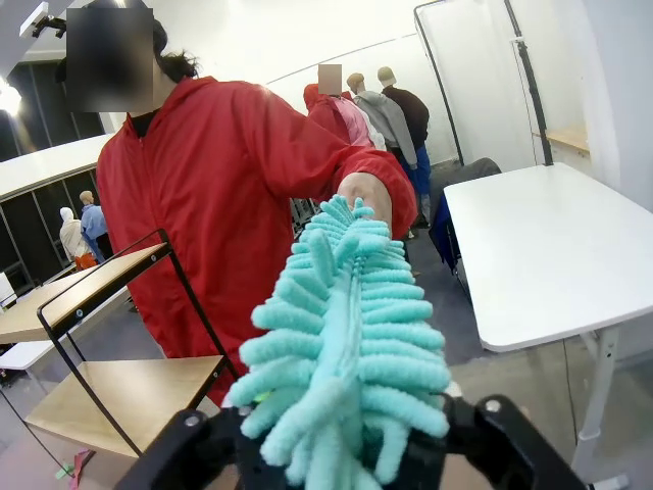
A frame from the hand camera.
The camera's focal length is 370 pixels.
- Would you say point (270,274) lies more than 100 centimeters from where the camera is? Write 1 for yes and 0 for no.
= 0
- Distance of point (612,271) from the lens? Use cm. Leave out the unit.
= 59
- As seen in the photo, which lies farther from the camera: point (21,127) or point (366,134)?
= point (21,127)
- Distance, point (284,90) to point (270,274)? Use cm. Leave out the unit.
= 575
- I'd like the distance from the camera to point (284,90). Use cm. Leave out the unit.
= 566
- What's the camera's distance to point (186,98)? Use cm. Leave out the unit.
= 59
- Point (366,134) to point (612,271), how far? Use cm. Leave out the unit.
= 189
